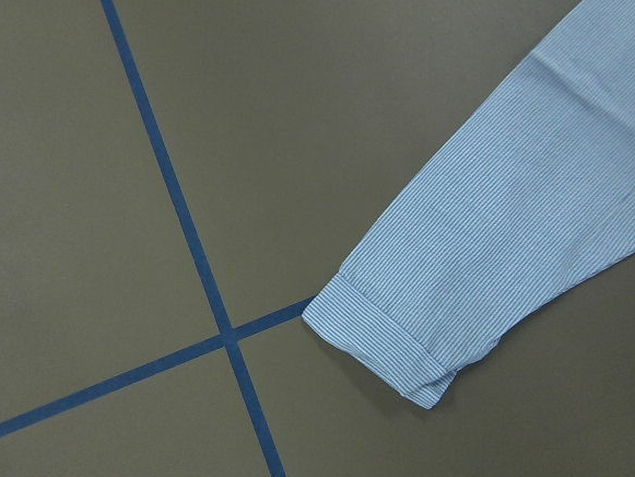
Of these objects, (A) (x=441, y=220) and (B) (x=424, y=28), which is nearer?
(A) (x=441, y=220)

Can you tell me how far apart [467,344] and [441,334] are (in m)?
0.020

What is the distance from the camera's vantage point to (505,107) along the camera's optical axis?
415 millimetres

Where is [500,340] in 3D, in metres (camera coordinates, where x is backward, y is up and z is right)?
(-0.379, -0.076, 0.135)

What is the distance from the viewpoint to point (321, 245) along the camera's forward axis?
1.294 feet

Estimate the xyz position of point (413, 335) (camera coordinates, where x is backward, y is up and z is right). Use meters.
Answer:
(-0.368, -0.070, 0.069)

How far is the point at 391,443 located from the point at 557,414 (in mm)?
121

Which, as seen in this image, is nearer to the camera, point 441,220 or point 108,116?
point 441,220

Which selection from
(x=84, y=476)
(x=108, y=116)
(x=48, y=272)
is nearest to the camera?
(x=84, y=476)

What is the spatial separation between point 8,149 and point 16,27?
113 mm

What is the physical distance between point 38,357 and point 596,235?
0.433 metres

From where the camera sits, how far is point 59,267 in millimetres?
392

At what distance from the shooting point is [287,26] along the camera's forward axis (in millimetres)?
435

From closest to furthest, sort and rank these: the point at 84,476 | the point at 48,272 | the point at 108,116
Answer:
the point at 84,476
the point at 48,272
the point at 108,116

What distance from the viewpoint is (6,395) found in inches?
14.64

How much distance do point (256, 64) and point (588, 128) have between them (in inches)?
10.79

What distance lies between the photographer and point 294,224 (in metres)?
0.398

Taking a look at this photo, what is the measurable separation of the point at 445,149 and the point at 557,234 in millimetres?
107

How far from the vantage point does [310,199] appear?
40.2cm

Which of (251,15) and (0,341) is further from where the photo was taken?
(251,15)

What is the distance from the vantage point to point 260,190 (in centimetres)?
40.4

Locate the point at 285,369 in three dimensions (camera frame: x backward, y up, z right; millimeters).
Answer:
(-375, -97, -24)

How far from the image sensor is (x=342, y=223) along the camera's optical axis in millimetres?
398
